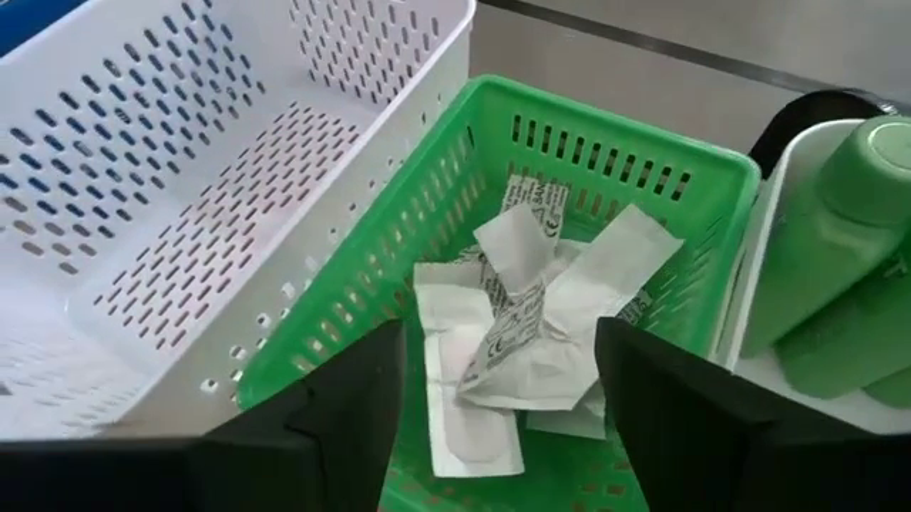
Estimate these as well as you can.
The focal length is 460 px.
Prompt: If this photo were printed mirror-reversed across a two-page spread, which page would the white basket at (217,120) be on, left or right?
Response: Right.

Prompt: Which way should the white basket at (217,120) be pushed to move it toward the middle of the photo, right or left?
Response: Right.

